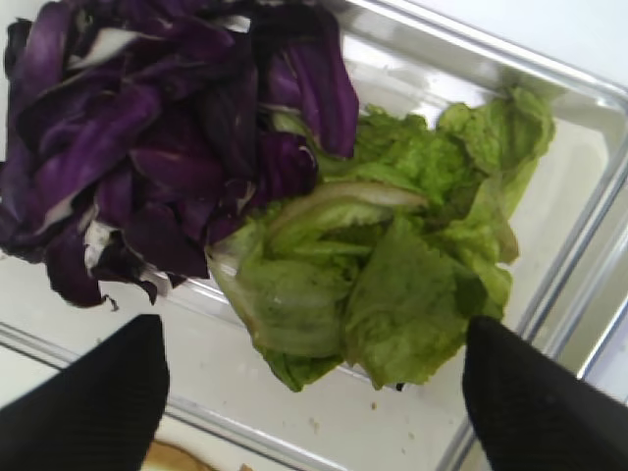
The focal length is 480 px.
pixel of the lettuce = (392, 285)
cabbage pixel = (148, 147)
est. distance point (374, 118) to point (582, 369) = 126 millimetres
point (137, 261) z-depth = 175 millimetres
